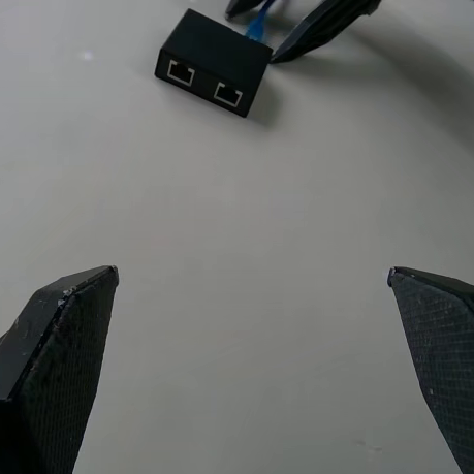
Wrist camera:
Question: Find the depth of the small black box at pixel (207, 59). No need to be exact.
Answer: 21 centimetres

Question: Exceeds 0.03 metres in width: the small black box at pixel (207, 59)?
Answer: Yes

